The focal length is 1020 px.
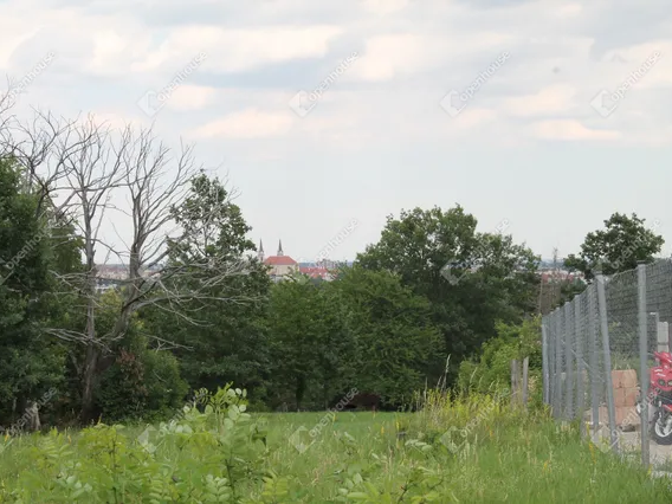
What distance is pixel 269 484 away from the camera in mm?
4540

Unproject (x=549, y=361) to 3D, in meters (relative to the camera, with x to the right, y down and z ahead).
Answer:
(3.77, 1.93, 18.03)

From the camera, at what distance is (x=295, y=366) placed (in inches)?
2324

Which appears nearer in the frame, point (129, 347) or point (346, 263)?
point (129, 347)

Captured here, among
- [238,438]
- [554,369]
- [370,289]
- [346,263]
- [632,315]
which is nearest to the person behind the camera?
[238,438]

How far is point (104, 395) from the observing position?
131ft

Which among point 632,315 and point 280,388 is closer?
point 632,315

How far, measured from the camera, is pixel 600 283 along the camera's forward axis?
9.99m

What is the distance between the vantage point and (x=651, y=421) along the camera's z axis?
9088 mm

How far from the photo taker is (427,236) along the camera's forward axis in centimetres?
6889

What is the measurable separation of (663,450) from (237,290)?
3843 centimetres

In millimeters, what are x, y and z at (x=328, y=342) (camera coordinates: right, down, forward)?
(-450, 5292, 59561)

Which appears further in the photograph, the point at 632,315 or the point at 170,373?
the point at 170,373

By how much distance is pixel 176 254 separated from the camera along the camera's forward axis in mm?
42426

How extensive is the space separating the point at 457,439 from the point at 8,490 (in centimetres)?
509

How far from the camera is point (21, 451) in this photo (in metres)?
9.76

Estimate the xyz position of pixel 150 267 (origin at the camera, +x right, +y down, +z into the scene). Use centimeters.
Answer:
(-728, 63, 3998)

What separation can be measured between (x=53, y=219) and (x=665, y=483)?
33521 millimetres

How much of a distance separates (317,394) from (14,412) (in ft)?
92.8

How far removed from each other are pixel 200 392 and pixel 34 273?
2596 cm

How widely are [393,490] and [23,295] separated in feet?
96.4

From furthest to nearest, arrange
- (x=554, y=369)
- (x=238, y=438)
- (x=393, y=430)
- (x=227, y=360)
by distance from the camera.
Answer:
(x=227, y=360) → (x=554, y=369) → (x=393, y=430) → (x=238, y=438)

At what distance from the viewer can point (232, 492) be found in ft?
17.7
